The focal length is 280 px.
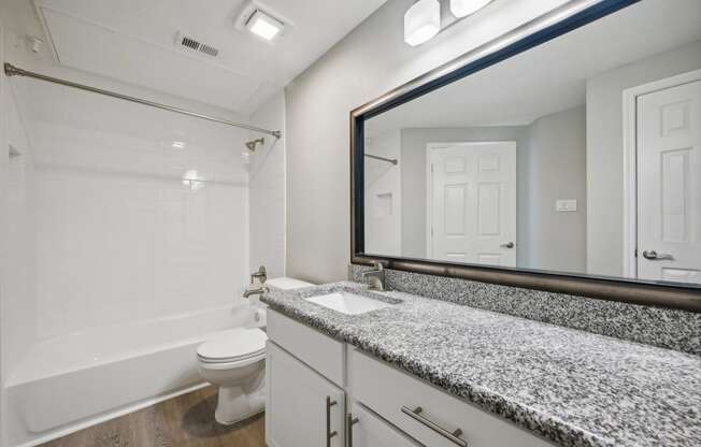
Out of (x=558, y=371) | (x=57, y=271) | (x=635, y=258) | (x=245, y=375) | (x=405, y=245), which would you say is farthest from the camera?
(x=57, y=271)

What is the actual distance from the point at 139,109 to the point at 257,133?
956mm

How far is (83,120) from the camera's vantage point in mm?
2137

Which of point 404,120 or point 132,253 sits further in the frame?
point 132,253

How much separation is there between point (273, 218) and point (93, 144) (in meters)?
1.47

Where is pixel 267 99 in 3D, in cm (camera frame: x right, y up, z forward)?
(-76, 114, 258)

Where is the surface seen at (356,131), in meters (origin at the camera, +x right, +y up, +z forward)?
(0.03, 0.54, 1.64)

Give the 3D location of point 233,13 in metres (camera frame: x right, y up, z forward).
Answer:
(-0.64, 1.15, 1.54)

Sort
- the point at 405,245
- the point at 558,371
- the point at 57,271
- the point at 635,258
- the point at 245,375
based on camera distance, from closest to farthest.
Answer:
the point at 558,371
the point at 635,258
the point at 405,245
the point at 245,375
the point at 57,271

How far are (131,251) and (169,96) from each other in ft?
4.58

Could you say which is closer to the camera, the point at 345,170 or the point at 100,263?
the point at 345,170

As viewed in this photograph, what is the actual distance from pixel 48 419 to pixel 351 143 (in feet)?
7.49

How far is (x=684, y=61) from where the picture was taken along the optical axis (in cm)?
69

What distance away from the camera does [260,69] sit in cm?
209

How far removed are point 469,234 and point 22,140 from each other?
2653 millimetres

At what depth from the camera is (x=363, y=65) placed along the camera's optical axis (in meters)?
1.60

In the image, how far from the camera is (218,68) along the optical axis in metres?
2.08

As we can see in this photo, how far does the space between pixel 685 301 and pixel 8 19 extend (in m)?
3.15

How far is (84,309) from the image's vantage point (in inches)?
83.0

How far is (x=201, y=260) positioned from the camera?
106 inches

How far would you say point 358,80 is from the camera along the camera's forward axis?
1644 mm

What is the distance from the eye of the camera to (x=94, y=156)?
218 centimetres

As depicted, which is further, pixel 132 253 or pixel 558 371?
pixel 132 253
